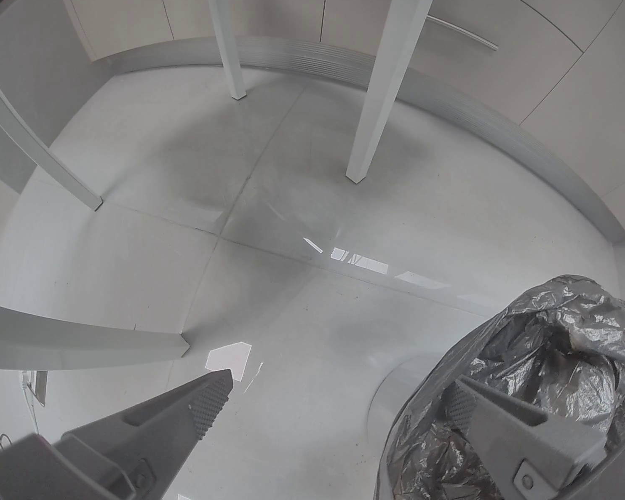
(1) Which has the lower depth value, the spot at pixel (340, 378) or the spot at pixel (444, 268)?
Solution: The nearer one is the spot at pixel (340, 378).
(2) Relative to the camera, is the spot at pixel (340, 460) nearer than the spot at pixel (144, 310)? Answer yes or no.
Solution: yes
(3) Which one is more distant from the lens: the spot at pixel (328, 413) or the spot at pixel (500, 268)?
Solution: The more distant is the spot at pixel (500, 268).
